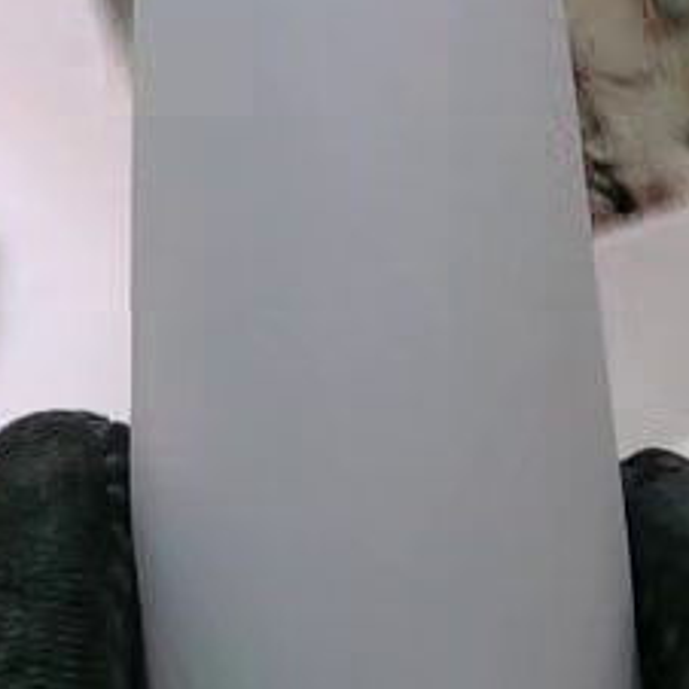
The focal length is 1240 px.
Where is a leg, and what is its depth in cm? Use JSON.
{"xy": [376, 461], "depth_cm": 7.4}
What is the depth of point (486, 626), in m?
0.072
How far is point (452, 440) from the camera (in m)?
0.075
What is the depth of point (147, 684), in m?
0.077
